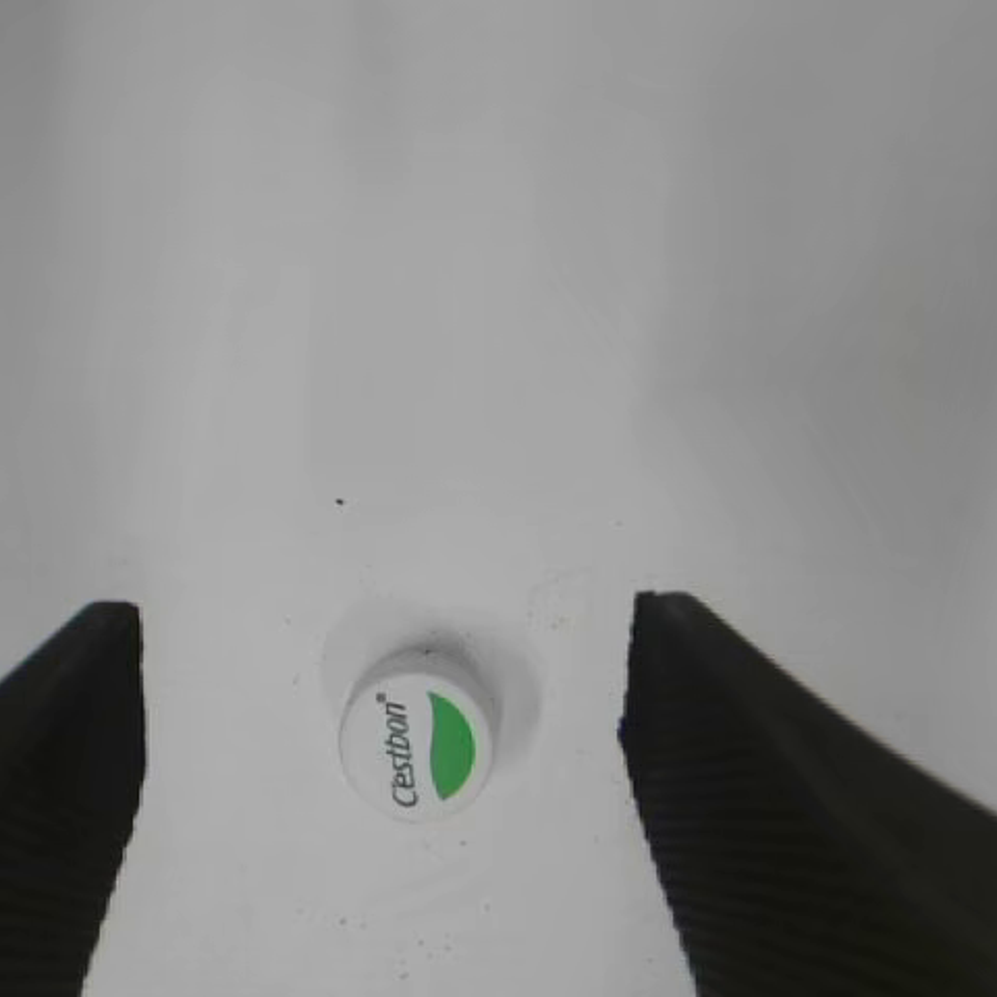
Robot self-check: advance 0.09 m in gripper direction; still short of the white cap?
nope
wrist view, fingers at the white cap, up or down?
down
